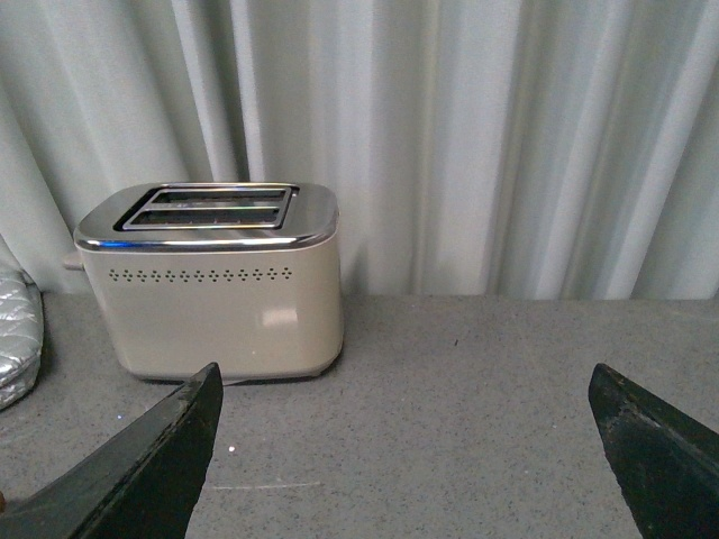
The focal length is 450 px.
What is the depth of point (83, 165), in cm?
58.6
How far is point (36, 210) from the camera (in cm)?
58.1
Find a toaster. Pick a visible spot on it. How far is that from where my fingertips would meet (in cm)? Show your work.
Where the fingertips would meet: pixel (395, 375), depth: about 10.0 cm
Toaster: pixel (208, 272), depth: about 40.6 cm
Forward = object depth - fingertip depth = 40.6 - 10.0 = 30.6 cm
Right of the fingertips: about -14.6 cm
Down from the fingertips: about -2.5 cm
Distance = sqrt(forward^2 + right^2 + down^2) = sqrt(30.6^2 + (-14.6)^2 + (-2.5)^2) = 34.0 cm
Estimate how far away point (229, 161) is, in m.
0.568
